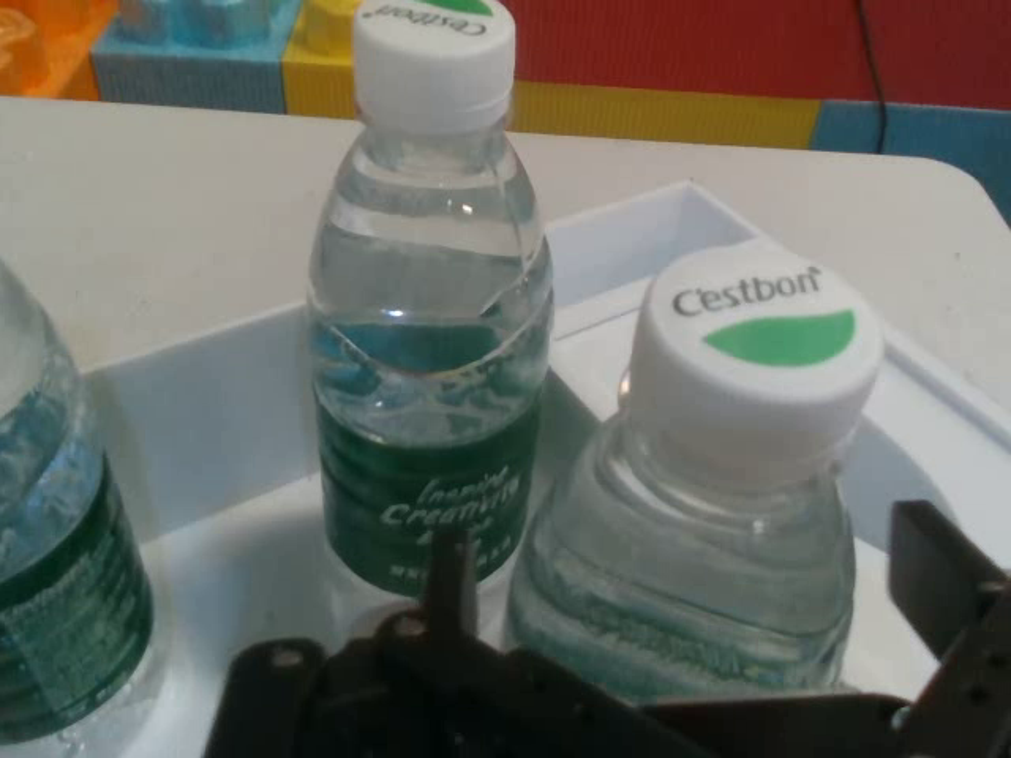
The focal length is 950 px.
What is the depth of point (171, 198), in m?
0.458
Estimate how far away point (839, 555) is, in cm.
14.6
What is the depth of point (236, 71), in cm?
75.9
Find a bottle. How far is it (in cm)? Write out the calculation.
Position in the image: (430, 280)
Endpoints: (308, 301), (552, 301)
Apparent size = 552 - 308 = 244 px
Physical size ≈ 5.7 cm
Depth = focal length · physical size / apparent size = 950 · 5.7 / 244 = 22.2 cm
